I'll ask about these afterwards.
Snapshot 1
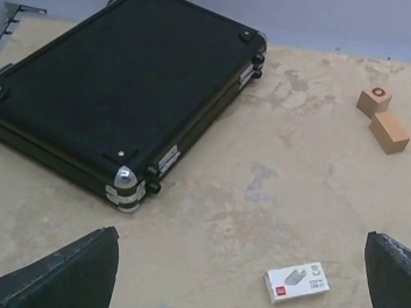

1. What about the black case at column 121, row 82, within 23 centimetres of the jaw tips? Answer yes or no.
No
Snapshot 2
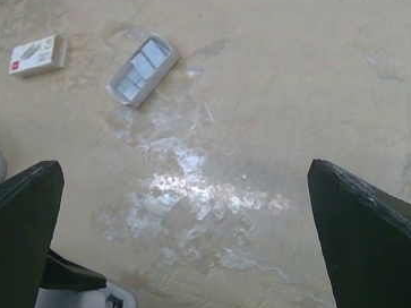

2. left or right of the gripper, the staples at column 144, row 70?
Left
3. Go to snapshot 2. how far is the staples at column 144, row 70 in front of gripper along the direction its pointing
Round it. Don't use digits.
Seventeen centimetres
